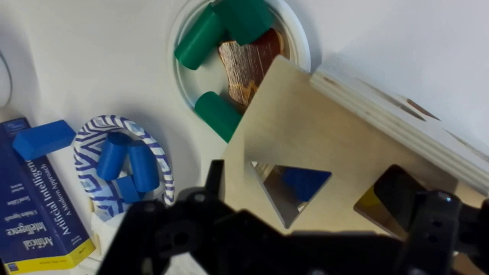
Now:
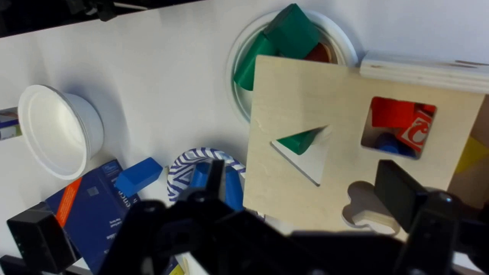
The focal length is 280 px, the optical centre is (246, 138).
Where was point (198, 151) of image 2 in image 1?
[107, 119]
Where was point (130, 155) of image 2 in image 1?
[40, 114]
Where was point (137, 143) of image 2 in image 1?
[48, 102]
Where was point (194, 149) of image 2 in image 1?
[103, 116]
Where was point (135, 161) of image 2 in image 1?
[44, 121]
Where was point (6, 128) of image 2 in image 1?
out of view
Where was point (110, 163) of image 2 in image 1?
[15, 121]
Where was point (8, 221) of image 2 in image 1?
out of view
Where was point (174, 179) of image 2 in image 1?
[82, 147]
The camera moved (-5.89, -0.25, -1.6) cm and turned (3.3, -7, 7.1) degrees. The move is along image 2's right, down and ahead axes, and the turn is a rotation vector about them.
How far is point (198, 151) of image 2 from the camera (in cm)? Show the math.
Same point in image 1: (107, 119)
Lens distortion: small
With the camera's turn undone = (107, 119) rotated by (-3.3, 7, -7.1) degrees = (147, 150)
Shift in x = 147 − 198 = -51 px
Pixels from centre = 147 − 246 = -99 px
Depth = (focal length × move right − pixels from centre × move ahead) / shift = (280 × (-5.89) − (-99) × (-1.6)) / (-51) = (-1649.2 − 158.4) / (-51) = -1807.6 / (-51) = 35.4 cm
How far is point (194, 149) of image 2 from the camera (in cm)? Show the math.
Same point in image 1: (103, 116)
Lens distortion: small
With the camera's turn undone = (103, 116) rotated by (-3.3, 7, -7.1) degrees = (143, 148)
Shift in x = 143 − 194 = -51 px
Pixels from centre = 143 − 246 = -103 px
Depth = (focal length × move right − pixels from centre × move ahead) / shift = (280 × (-5.89) − (-103) × (-1.6)) / (-51) = (-1649.2 − 164.8) / (-51) = -1814 / (-51) = 35.6 cm
